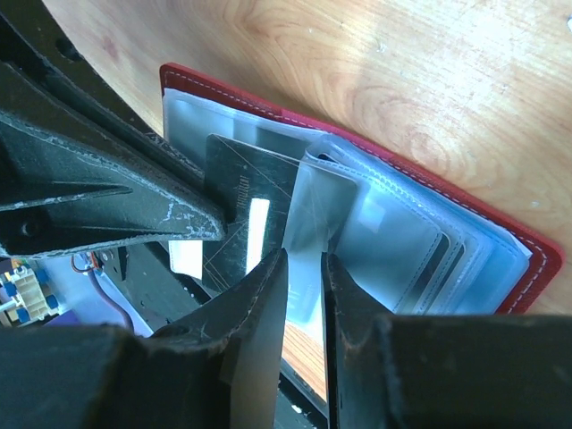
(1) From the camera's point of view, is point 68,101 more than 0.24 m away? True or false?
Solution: False
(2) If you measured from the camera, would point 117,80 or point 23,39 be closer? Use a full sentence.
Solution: The nearer to the camera, of point 117,80 and point 23,39, is point 23,39.
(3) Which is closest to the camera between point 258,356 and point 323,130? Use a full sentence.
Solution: Of point 258,356 and point 323,130, the lower depth value goes to point 258,356.
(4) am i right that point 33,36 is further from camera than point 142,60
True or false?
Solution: False
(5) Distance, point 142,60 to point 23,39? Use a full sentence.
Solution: The distance from point 142,60 to point 23,39 is 0.088 m.
